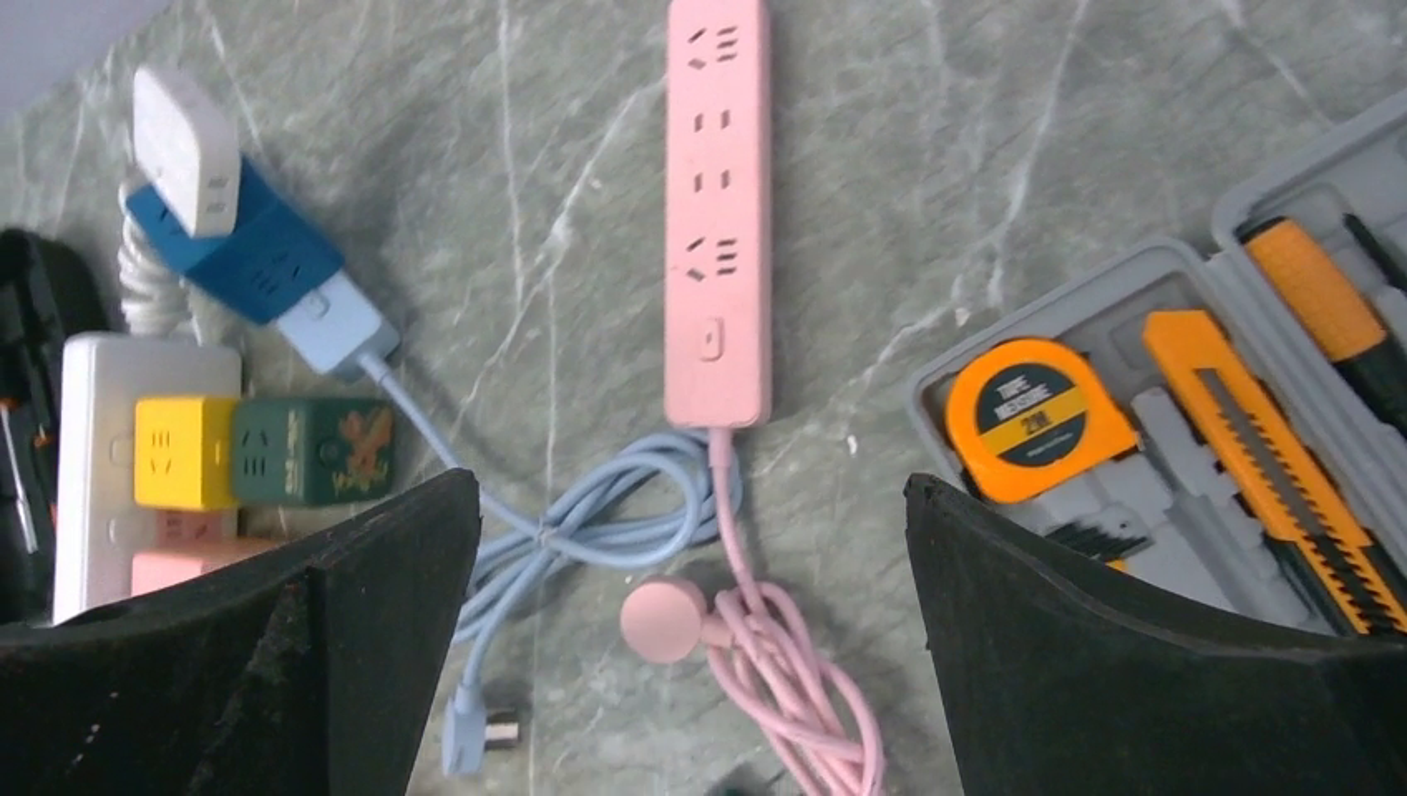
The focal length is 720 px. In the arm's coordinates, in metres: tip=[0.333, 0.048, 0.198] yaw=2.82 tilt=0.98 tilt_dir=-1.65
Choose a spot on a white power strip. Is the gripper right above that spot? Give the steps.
White power strip: at (125, 368)
Going straight down, the gripper lands at: (846, 463)
Offset right in the picture: about -0.372 m
Offset up in the picture: about 0.047 m
Picture right, in the arm's axes = (cos(yaw), sin(yaw)) = (cos(2.82), sin(2.82)) = (-0.949, 0.316)
Picture up, in the arm's axes = (-sin(yaw), cos(yaw)) = (-0.316, -0.949)
Move = offset right * picture right + offset up * picture up = -0.372 * (-0.949, 0.316) + 0.047 * (-0.316, -0.949) = (0.338, -0.162) m
Target = tip + move = (0.333, 0.048) + (0.338, -0.162) = (0.671, -0.114) m
Distance to move = sqrt(0.338^2 + (-0.162)^2) = 0.375 m
Lined up (within 0.02 m)? 0.375 >= 0.02, so no
